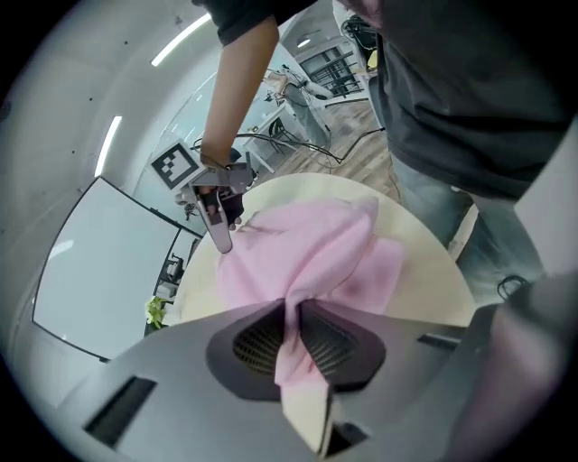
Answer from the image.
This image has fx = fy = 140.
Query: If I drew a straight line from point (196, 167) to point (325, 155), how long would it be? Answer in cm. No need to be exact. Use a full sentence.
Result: Point (196, 167) and point (325, 155) sit about 186 cm from each other.
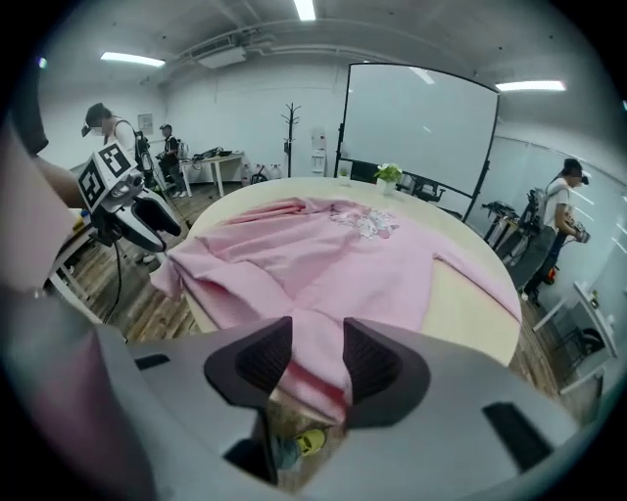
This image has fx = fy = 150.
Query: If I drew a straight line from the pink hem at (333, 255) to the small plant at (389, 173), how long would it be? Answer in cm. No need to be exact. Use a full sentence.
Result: The pink hem at (333, 255) and the small plant at (389, 173) sit about 58 cm from each other.
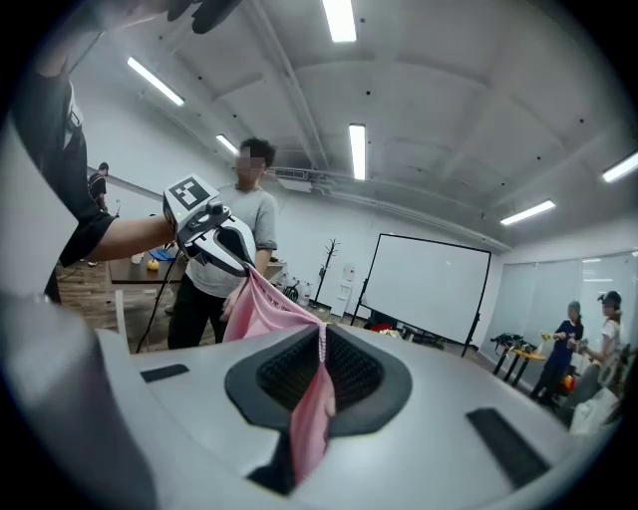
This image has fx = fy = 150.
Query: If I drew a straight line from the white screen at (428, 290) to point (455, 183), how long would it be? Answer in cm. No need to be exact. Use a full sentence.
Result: The white screen at (428, 290) and point (455, 183) sit about 311 cm from each other.
